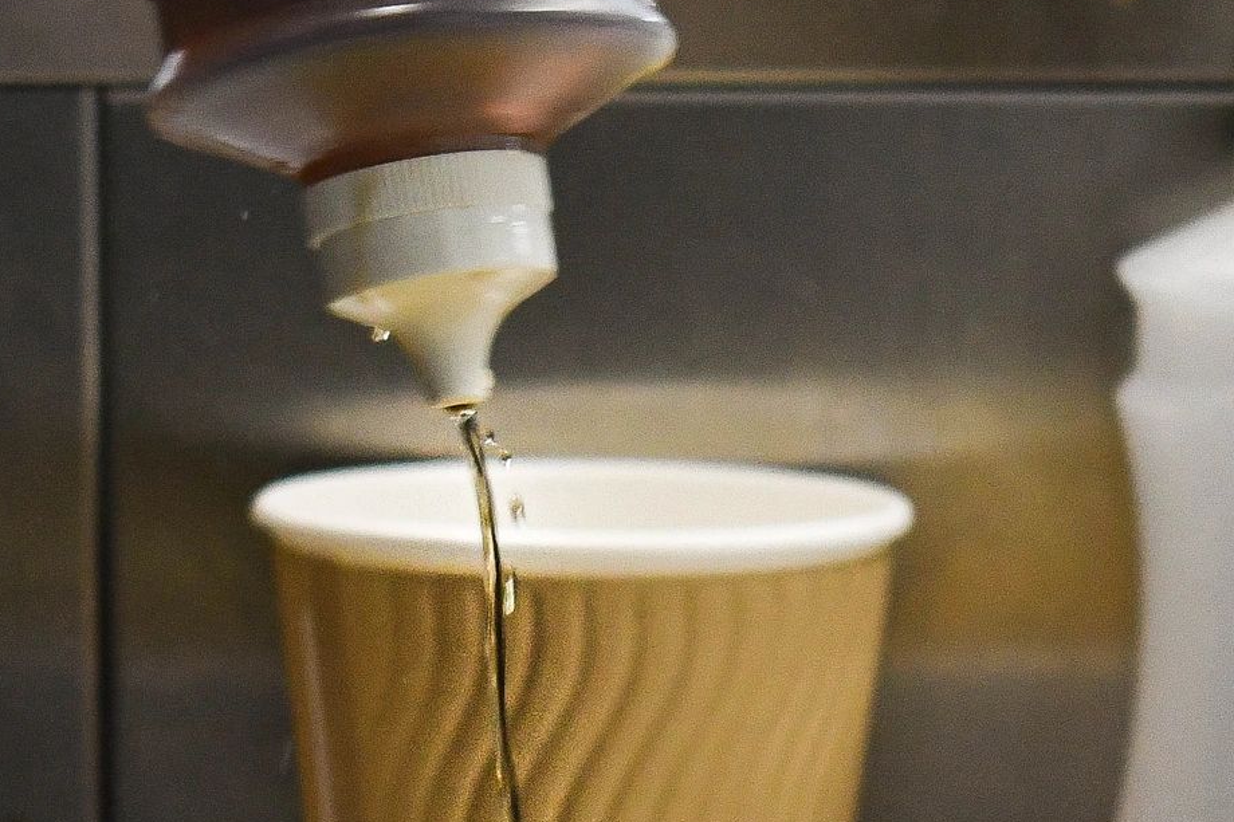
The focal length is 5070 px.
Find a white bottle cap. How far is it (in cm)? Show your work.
Location: (435, 255)
Endpoints: (307, 196), (527, 297)
Size in pixels = √((527 − 307)² + (297 − 196)²) = 242 px
Physical size ≈ 2.7 cm
Distance from the camera = focal length × physical size / size in pixels = 5070 × 2.7 / 242 = 56.6 cm
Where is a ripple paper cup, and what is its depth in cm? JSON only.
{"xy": [606, 719], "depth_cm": 76.1}
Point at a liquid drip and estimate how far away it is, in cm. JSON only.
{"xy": [503, 719], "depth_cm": 60.3}
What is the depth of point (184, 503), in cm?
84.1
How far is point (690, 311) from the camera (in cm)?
83.9
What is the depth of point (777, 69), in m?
0.817
